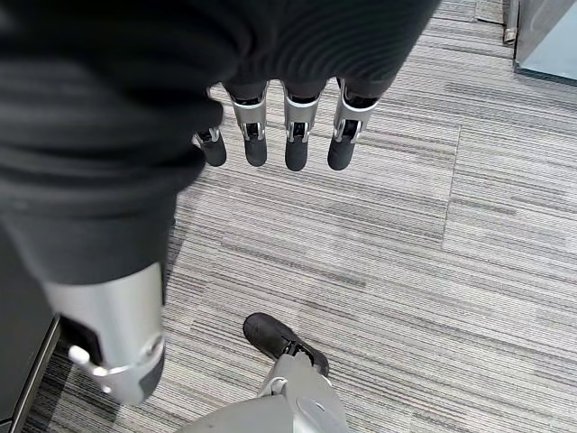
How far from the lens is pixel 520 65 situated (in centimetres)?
63.6

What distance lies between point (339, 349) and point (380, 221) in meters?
0.269

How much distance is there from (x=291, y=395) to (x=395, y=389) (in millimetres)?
340

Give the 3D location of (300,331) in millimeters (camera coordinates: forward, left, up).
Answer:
(559, -49, -199)

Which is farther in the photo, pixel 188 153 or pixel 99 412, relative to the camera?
pixel 99 412

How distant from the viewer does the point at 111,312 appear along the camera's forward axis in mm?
68

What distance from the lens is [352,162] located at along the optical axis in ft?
2.093

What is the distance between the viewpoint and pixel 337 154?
161mm

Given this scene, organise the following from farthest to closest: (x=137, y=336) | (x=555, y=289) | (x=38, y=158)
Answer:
(x=555, y=289)
(x=137, y=336)
(x=38, y=158)

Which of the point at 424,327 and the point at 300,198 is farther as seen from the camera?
the point at 300,198

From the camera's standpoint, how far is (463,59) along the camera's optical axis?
66.8cm

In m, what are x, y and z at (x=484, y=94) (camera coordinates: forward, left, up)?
(0.639, -0.467, 0.304)

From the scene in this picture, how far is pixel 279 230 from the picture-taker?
62.1 centimetres

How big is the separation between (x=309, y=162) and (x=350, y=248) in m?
0.217

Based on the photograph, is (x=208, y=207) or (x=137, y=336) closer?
(x=137, y=336)

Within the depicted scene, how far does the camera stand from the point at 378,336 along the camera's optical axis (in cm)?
53.7

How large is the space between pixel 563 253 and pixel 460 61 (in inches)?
18.60

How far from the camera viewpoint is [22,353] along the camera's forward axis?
1.115 ft

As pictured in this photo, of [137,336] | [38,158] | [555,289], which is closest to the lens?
[38,158]

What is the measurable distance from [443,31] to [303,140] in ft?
2.586

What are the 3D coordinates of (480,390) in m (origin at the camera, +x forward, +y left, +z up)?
(0.494, -0.356, -0.277)

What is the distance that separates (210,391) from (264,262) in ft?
0.890

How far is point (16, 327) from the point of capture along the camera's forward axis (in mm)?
326
